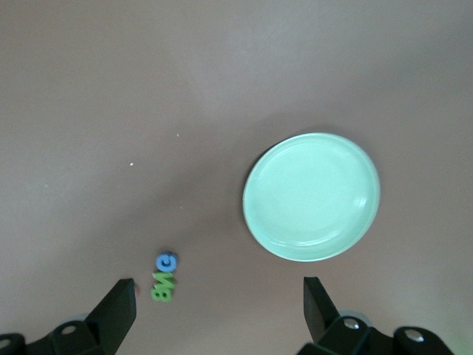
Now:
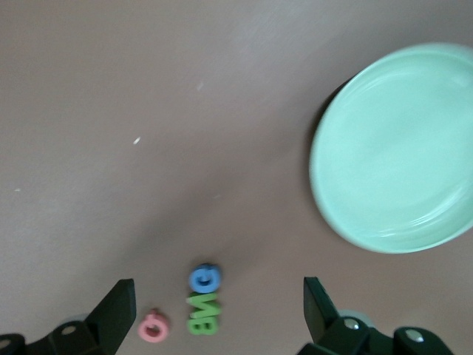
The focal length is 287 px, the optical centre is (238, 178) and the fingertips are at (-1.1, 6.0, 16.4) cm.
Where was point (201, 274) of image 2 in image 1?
[164, 258]
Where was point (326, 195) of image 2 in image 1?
[252, 213]
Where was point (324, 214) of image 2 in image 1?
[250, 226]
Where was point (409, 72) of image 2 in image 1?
[315, 145]
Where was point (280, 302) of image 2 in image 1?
[216, 284]
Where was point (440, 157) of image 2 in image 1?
[330, 201]
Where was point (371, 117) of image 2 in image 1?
[289, 168]
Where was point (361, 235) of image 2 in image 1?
[274, 245]
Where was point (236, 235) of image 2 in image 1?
[190, 234]
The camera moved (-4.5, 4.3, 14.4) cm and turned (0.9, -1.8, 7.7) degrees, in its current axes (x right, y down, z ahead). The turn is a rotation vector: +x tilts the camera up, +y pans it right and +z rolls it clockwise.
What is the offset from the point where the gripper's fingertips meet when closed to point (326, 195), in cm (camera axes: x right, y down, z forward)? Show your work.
Same point in image 1: (252, 213)
Lens distortion: small
With the camera's turn undone = (252, 213) rotated by (-0.9, 1.8, -7.7) degrees = (266, 215)
Shift in x = 266 - 326 = -60 px
Pixels from centre = 266 - 238 = 28 px
Depth = (focal length · move right - pixels from centre · move ahead) / shift = (287 · (-4.5) - 28 · 14.4) / (-60) = (-1291.5 - 403.2) / (-60) = -1694.7 / (-60) = 28.2 cm
Right of the camera = (x - centre x) · depth / focal length = (326 - 238) · 28.2 / 287 = 8.6 cm
Down from the camera = (y - centre y) · depth / focal length = (195 - 178) · 28.2 / 287 = 1.7 cm
Offset = (right, down, depth) - fingertips = (8.6, 1.7, 28.2) - (-1.1, 6.0, 16.4) = (9.7, -4.3, 11.8) cm
Between the fingers? no
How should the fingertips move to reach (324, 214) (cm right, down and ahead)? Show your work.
Same point in image 1: (250, 226)
Lens distortion: small
With the camera's turn undone = (250, 226) rotated by (-0.9, 1.8, -7.7) degrees = (266, 228)
Shift in x = 266 - 324 = -58 px
Pixels from centre = 266 - 238 = 28 px
Depth = (focal length · move right - pixels from centre · move ahead) / shift = (287 · (-4.5) - 28 · 14.4) / (-58) = (-1291.5 - 403.2) / (-58) = -1694.7 / (-58) = 29.2 cm
Right of the camera = (x - centre x) · depth / focal length = (324 - 238) · 29.2 / 287 = 8.7 cm
Down from the camera = (y - centre y) · depth / focal length = (214 - 178) · 29.2 / 287 = 3.7 cm
Offset = (right, down, depth) - fingertips = (8.7, 3.7, 29.2) - (-1.1, 6.0, 16.4) = (9.8, -2.3, 12.8) cm
Between the fingers? no
